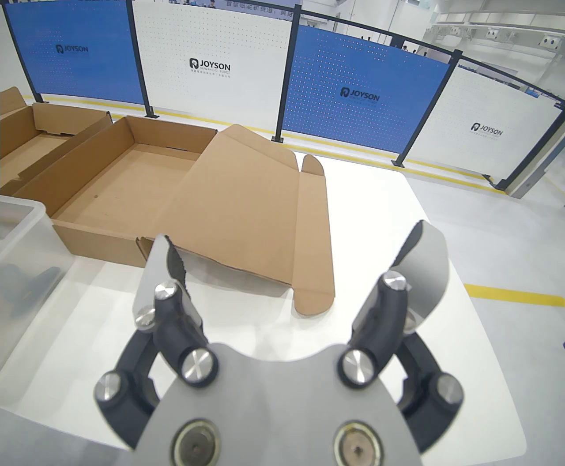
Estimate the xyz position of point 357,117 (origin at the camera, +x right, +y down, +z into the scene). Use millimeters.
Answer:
(812, -1132, 2209)

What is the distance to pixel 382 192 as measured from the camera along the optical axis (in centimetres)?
51.5

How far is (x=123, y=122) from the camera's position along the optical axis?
43.8 cm

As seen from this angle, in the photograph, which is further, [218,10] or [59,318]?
[218,10]

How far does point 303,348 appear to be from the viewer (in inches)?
10.07

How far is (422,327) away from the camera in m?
0.29

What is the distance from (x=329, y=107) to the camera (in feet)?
7.13

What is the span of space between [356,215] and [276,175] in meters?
0.19

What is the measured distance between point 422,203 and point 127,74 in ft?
10.60

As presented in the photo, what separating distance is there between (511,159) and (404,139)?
4.233ft

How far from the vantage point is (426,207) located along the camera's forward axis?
1.88 metres

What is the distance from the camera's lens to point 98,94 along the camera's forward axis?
7.366 ft

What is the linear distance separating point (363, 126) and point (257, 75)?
1.22 meters

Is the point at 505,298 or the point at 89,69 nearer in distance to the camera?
the point at 505,298

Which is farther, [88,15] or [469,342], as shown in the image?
[88,15]

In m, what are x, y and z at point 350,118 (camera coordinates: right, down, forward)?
(0.744, -1.123, 2.231)

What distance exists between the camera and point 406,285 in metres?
0.08

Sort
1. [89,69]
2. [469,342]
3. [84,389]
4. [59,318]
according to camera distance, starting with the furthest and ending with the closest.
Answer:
1. [89,69]
2. [469,342]
3. [59,318]
4. [84,389]

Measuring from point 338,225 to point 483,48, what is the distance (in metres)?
3.52

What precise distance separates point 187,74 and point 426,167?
9.300ft

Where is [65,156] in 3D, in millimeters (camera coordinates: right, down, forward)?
(-366, -114, 334)

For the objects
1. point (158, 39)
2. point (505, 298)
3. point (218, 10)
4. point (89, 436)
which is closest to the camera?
point (89, 436)

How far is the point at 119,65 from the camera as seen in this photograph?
2.02 metres
